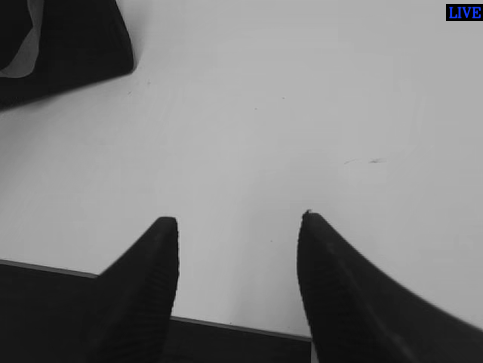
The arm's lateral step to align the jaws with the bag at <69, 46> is 18.1 centimeters to the left.
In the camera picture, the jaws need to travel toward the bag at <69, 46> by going up.
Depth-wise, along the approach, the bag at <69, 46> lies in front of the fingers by 33.5 centimeters.
